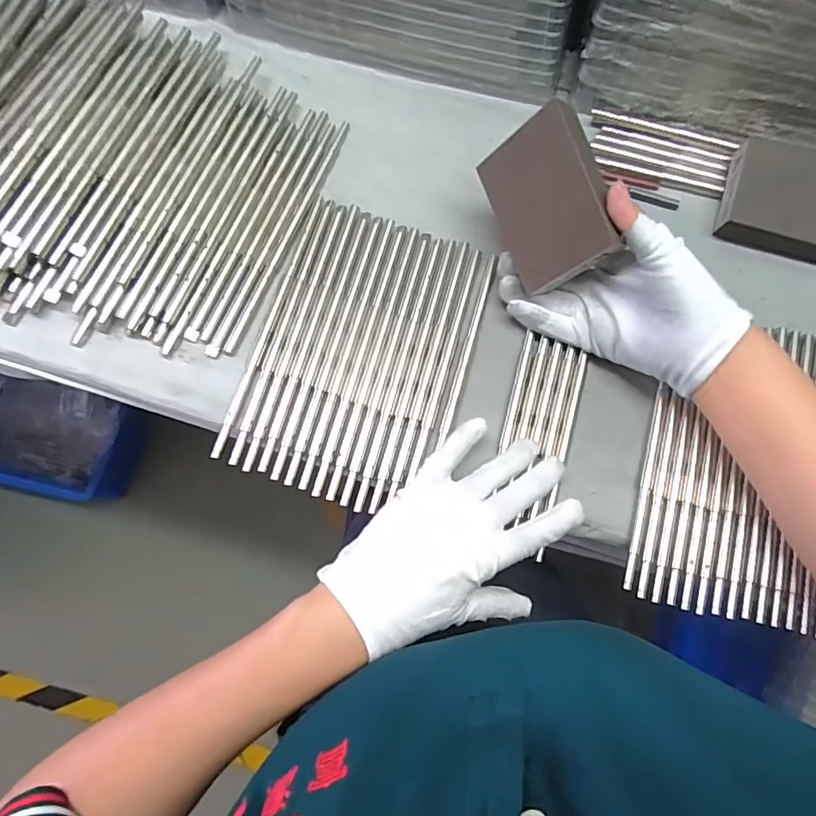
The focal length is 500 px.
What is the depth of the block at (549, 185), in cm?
32.6
